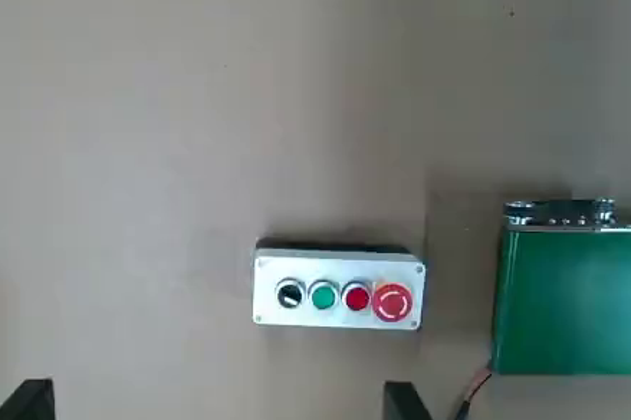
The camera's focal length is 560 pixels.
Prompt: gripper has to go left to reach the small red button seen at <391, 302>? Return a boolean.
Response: False

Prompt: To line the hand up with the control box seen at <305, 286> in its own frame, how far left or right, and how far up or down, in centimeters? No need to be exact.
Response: 5 cm to the right; 8 cm down.

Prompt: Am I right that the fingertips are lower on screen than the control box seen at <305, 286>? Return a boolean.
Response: True.

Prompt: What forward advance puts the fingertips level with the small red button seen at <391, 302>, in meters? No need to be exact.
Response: 0.38 m.

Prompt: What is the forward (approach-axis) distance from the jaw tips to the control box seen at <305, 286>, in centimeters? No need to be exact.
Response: 39 cm.

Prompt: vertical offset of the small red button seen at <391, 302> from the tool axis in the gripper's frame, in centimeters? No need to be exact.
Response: 9 cm down.

